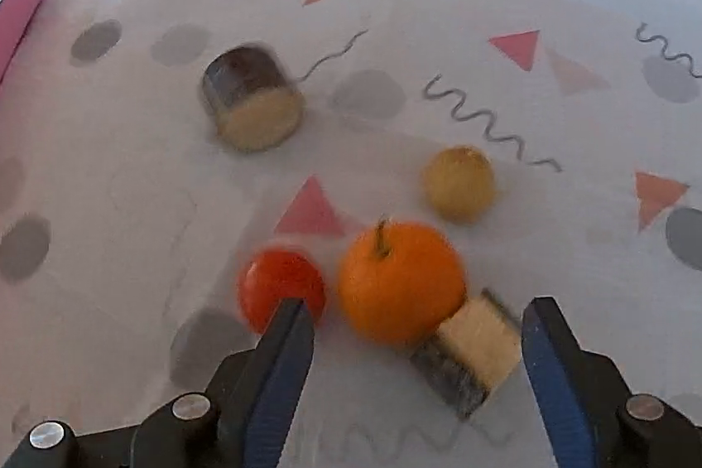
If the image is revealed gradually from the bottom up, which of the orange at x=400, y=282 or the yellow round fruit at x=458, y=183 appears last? The yellow round fruit
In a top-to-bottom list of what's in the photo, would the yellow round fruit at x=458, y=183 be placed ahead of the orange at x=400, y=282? Yes
